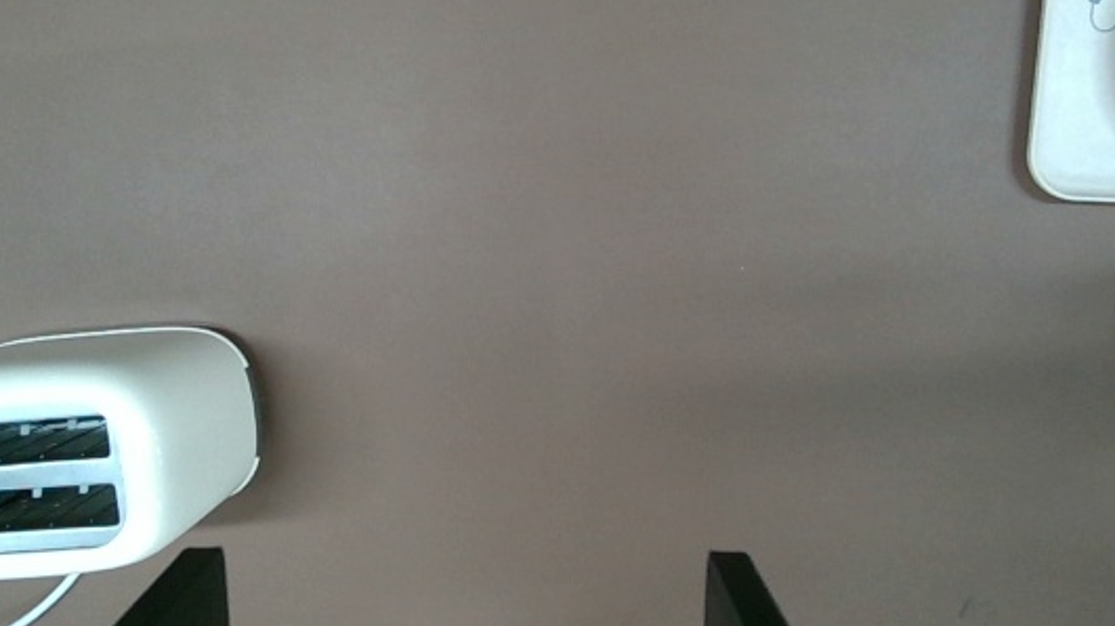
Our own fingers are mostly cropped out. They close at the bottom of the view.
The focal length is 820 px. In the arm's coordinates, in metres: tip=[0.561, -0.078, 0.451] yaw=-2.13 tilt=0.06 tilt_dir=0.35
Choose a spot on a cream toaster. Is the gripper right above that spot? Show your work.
Cream toaster: pixel (51, 458)
Going straight down, the gripper lands at: (533, 345)
Error right in the image ≈ -0.299 m
Error up in the image ≈ -0.055 m
Image right, in the arm's axes = (cos(yaw), sin(yaw)) = (cos(-2.13), sin(-2.13)) = (-0.531, -0.848)
Image up, in the arm's axes = (-sin(yaw), cos(yaw)) = (0.848, -0.531)
Move = error right × image right + error up × image up = -0.299 × (-0.531, -0.848) + (-0.055) × (0.848, -0.531) = (0.112, 0.283) m
Goal = tip + move = (0.561, -0.078) + (0.112, 0.283) = (0.673, 0.205) m
Distance to move = √(0.112² + 0.283²) = 0.304 m
Lined up (within 0.02 m)? 0.304 ≥ 0.02, so no
